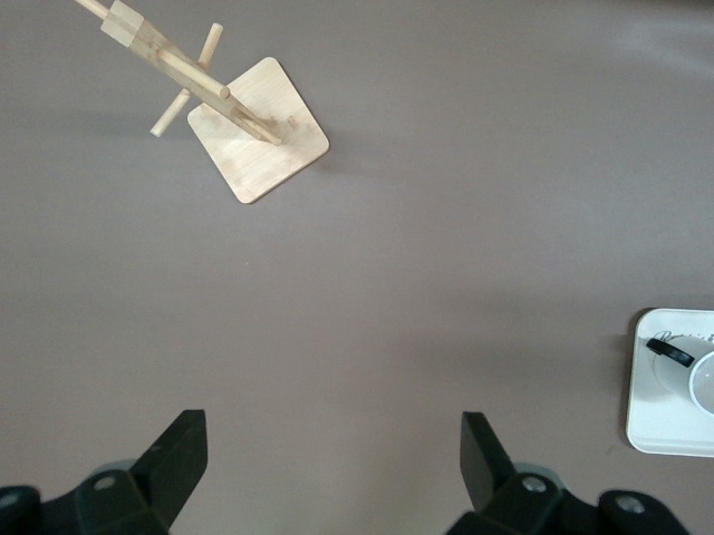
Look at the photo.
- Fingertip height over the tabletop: 489 mm
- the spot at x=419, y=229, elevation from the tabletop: 0 mm
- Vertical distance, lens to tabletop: 647 mm
